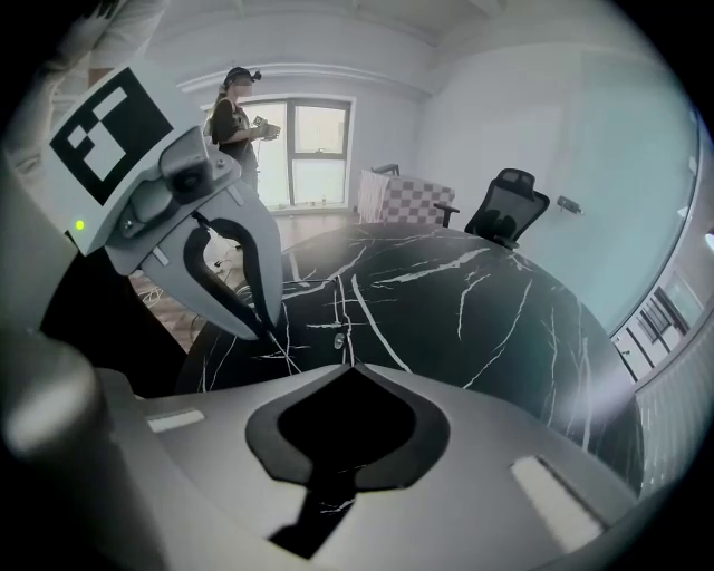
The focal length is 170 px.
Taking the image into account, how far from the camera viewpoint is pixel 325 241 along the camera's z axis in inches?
12.98

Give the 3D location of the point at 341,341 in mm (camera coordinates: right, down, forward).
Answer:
(-15, 60, 160)

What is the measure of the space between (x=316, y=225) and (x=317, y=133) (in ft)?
5.024

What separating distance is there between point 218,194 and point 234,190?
1.2 centimetres

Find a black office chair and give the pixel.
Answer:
(509, 206)

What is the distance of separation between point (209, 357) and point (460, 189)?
2344 millimetres

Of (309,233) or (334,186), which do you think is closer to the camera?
(309,233)

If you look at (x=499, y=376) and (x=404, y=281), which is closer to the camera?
(x=499, y=376)

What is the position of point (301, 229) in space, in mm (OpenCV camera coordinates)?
(-764, -721, 2193)

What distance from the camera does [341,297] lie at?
210 millimetres

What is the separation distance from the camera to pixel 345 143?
2.252 metres

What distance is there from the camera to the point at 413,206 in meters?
1.234

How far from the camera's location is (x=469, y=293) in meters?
0.234

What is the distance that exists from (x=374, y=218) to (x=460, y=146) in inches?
58.72

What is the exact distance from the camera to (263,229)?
10.8 cm

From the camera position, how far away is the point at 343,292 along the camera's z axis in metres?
0.217

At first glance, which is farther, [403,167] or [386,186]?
[403,167]

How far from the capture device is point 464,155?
1.451 meters

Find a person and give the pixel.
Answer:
(235, 123)
